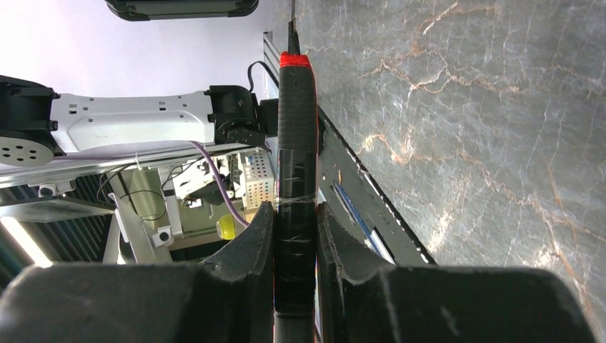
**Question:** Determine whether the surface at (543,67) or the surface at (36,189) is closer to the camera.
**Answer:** The surface at (543,67) is nearer the lens.

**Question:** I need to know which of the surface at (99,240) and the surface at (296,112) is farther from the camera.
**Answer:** My answer is the surface at (99,240).

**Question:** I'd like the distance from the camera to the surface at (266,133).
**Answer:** Approximately 48.9 centimetres.

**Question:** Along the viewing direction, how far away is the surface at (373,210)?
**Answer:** 33.1 centimetres from the camera.

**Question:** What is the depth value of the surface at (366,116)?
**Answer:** Somewhere near 31.2 centimetres.

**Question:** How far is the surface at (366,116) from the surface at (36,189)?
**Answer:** Estimated: 86.2 centimetres.

